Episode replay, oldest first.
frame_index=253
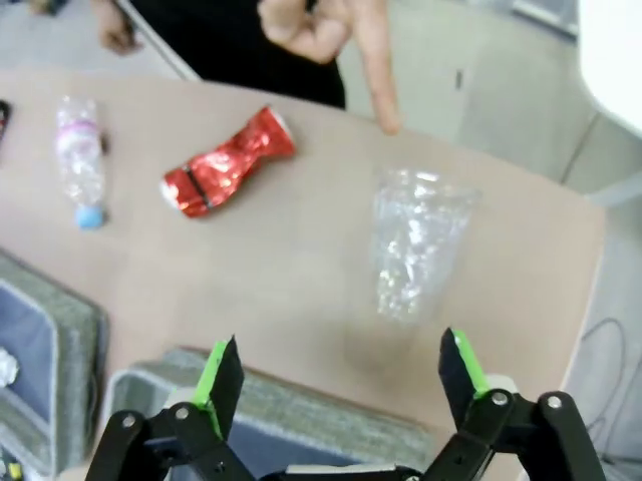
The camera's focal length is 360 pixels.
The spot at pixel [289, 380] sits 32.4 cm from the camera.
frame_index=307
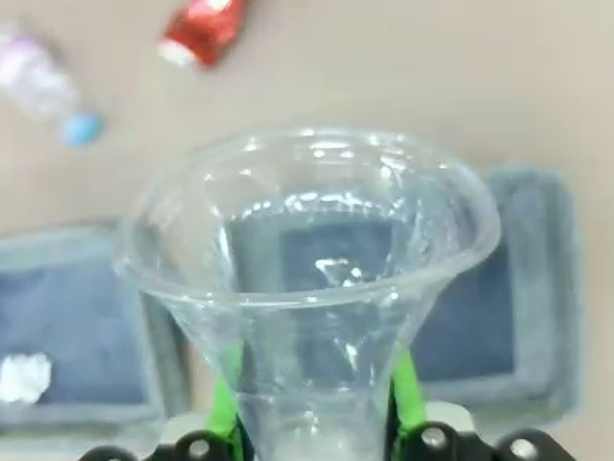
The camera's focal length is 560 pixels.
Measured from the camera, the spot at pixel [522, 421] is 45.5 cm away.
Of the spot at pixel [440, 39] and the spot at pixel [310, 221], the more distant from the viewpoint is the spot at pixel [440, 39].
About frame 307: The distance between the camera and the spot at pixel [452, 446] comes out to 10.3 cm.
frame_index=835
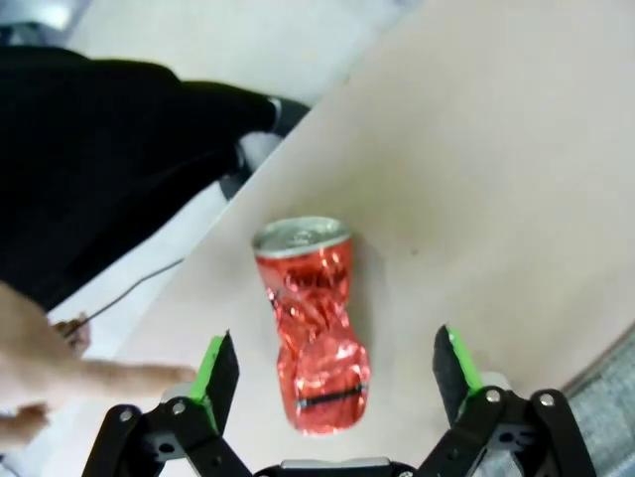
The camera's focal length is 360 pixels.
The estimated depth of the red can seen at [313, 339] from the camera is 18.3 cm.
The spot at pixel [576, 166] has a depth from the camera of 16.8 cm.
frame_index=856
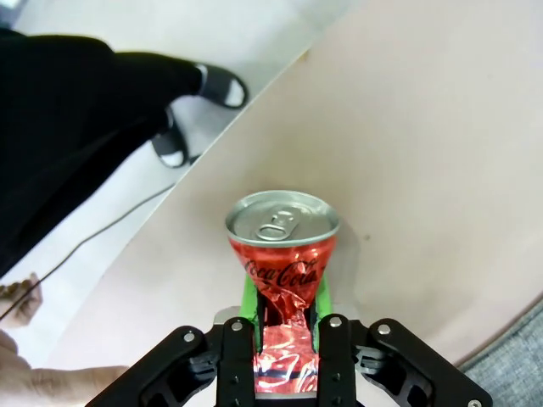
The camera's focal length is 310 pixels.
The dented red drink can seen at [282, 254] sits 11.3 cm from the camera.
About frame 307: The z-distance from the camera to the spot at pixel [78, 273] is 54.6 cm.
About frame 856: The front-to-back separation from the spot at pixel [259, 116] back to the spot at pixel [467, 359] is 6.5 cm.
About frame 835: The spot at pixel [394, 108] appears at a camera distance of 17.9 cm.
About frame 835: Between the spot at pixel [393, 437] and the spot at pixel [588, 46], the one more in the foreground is the spot at pixel [588, 46].
